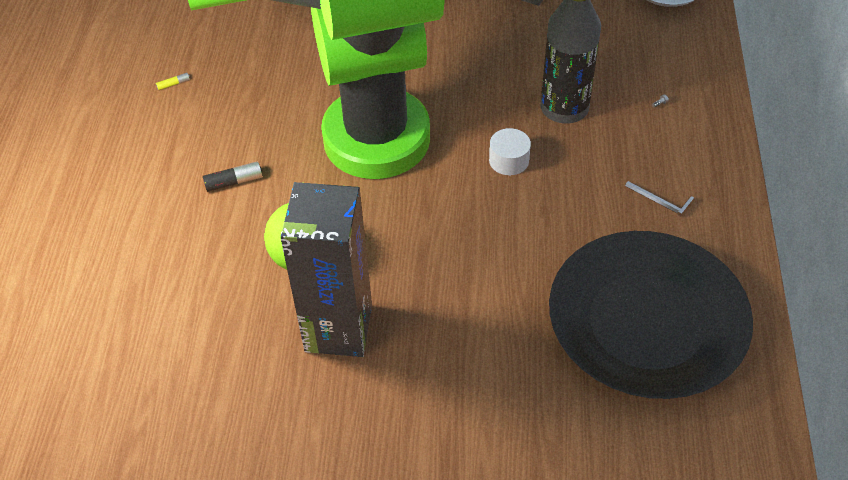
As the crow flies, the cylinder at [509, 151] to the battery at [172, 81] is 0.47 metres.
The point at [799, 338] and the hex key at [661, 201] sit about 0.54 metres from each other.
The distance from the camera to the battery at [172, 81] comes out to 1.39 metres.
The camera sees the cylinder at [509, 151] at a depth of 1.27 metres.
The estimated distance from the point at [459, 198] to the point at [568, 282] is 0.18 metres.
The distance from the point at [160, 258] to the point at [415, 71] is 0.43 metres.
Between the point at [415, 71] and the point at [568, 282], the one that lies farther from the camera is the point at [415, 71].
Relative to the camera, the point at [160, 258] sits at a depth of 1.22 metres.
